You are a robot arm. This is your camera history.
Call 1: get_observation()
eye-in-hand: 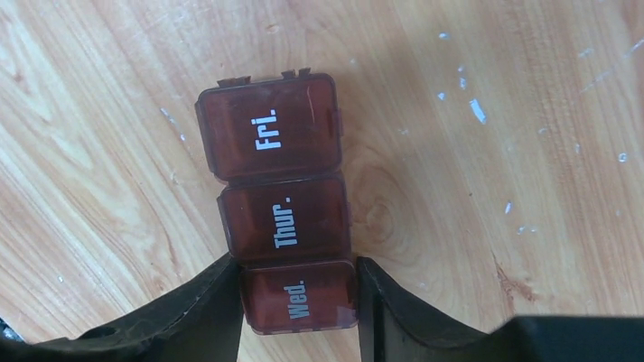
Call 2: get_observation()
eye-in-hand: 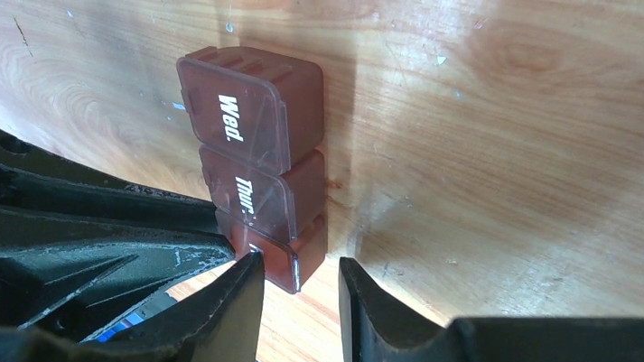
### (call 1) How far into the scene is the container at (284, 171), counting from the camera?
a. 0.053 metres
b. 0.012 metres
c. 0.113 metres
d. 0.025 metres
c

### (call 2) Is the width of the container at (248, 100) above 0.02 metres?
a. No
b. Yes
b

